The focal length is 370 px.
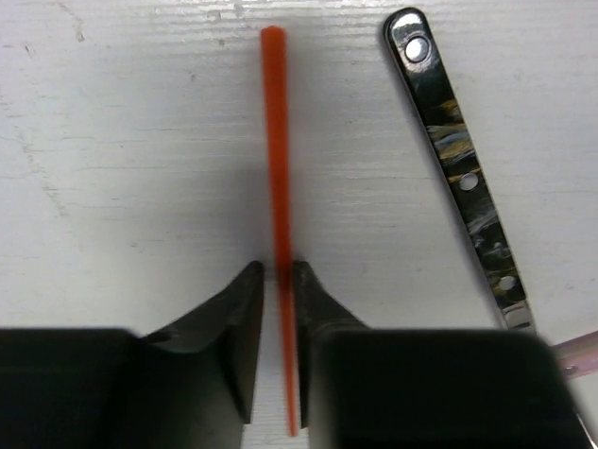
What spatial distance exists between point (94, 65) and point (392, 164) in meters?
0.102

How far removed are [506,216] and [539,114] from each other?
1.49 inches

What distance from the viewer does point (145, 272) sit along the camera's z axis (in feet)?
0.487

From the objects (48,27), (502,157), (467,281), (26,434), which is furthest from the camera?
(467,281)

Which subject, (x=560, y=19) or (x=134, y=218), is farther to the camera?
(x=134, y=218)

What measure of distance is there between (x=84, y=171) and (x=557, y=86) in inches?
6.40

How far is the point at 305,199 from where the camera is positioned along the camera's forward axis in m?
0.136

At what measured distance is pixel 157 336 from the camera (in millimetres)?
74

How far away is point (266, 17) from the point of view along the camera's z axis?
11.0cm

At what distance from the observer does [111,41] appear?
11.1 cm

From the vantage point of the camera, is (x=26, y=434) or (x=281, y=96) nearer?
(x=26, y=434)

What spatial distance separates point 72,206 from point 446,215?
140mm

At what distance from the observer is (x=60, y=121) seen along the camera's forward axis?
0.121m

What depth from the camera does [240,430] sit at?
0.087 metres

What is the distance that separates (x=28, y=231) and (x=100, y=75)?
0.225 ft

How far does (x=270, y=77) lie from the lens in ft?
0.385

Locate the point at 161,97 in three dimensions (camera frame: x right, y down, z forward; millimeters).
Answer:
(-45, -41, 119)

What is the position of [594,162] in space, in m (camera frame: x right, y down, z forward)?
(0.105, -0.022, 0.133)

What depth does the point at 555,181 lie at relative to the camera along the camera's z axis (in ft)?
0.447

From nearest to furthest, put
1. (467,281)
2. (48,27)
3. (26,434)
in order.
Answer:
(26,434) < (48,27) < (467,281)

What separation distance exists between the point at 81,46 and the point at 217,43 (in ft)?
0.138

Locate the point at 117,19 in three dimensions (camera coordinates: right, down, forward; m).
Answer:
(-0.054, -0.061, 0.109)

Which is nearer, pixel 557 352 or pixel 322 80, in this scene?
pixel 322 80
